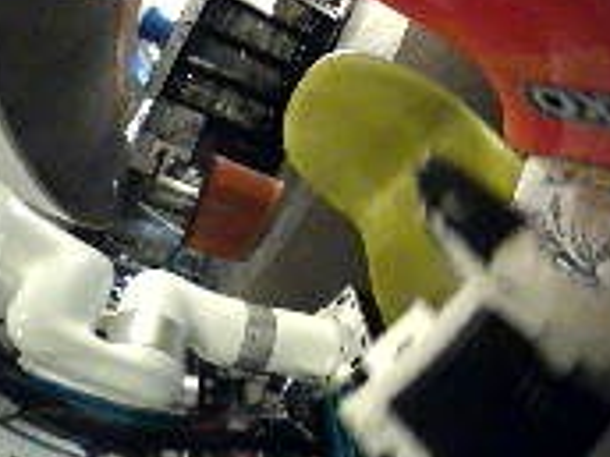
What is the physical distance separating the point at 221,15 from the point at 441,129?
138.24 inches

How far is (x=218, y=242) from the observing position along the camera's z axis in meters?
3.19

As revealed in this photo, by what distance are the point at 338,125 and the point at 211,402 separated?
2.373ft

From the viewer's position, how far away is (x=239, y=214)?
9.763ft

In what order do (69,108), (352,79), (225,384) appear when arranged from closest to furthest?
(225,384) → (352,79) → (69,108)

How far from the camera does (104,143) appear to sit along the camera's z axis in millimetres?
3199

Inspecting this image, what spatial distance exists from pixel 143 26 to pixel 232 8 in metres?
1.31

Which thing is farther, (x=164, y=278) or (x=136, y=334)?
(x=164, y=278)

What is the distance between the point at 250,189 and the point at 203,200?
20.09 inches

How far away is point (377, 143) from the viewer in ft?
2.37

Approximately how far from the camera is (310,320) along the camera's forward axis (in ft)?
1.33

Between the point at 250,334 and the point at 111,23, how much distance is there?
3234 mm

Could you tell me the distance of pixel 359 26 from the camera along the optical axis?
2696 millimetres

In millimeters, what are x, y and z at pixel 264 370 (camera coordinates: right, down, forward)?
(-57, 200, 359)

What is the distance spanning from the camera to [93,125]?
8.832 ft

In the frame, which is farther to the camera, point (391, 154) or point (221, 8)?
point (221, 8)

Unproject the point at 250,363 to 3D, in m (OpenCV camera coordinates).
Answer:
(-0.073, 0.181, 0.342)

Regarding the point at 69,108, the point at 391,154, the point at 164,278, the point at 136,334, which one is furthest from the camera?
the point at 69,108

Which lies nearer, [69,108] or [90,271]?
[90,271]

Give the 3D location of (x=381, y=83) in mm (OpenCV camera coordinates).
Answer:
(192, -362, 605)

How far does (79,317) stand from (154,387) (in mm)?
102

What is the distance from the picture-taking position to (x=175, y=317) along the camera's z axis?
11.67 inches

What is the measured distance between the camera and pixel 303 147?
759 millimetres
